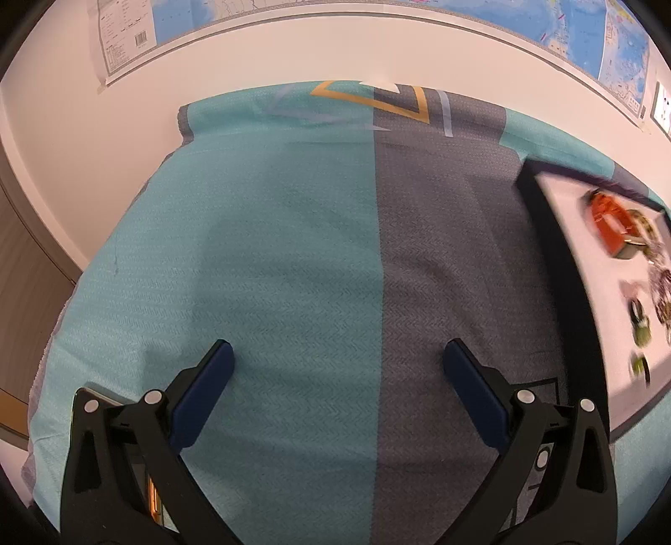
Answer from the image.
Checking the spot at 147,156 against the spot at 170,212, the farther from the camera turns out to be the spot at 147,156.
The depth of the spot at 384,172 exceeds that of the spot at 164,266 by 1.9 inches.
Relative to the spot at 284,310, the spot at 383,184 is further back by 2.3 inches.
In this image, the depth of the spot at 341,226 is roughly 6.4 inches.
